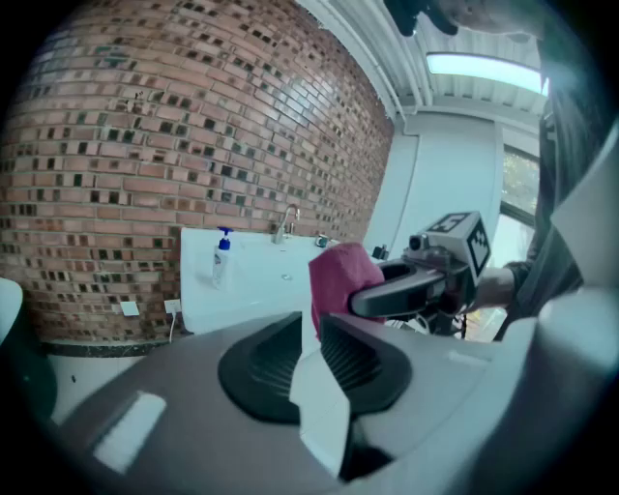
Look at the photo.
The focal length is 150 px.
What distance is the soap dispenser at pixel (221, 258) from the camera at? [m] 0.339 meters.
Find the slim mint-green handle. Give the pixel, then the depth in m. Not in this picture.
